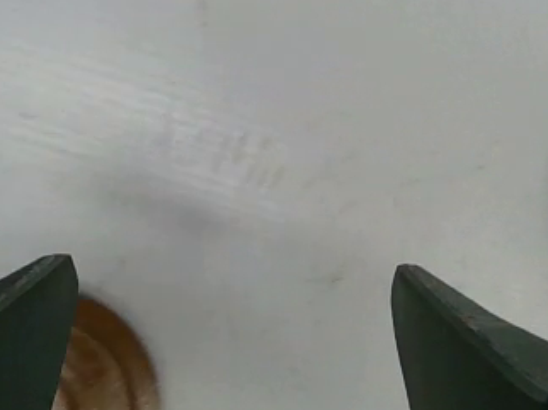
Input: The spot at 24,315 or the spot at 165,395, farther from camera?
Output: spot at 165,395
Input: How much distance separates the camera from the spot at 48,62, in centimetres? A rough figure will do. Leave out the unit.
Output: 27
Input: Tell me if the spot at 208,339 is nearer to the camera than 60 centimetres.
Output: yep
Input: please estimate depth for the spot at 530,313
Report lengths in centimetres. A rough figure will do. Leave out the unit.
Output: 33
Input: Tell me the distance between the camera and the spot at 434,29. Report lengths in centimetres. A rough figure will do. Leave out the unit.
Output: 31
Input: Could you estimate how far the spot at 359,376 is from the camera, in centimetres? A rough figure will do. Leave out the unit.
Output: 31
